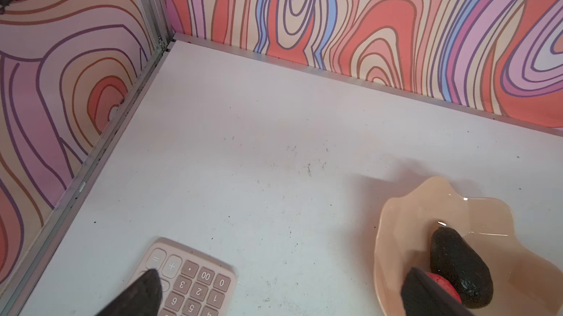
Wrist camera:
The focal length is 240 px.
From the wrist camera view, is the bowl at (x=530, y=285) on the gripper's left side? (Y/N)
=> N
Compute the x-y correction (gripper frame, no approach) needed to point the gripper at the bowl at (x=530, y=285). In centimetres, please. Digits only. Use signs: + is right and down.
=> (33.7, 21.4)
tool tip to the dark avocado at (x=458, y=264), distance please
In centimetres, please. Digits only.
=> 33.1
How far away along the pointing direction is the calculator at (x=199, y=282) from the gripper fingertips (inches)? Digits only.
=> 5.4
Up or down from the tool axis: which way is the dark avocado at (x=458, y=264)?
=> down
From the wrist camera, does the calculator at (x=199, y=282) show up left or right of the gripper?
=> left
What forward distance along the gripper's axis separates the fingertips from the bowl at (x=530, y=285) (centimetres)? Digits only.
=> 14.7
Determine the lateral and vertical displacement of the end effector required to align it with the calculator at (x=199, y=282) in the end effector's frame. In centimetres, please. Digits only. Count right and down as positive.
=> (-9.7, 18.8)
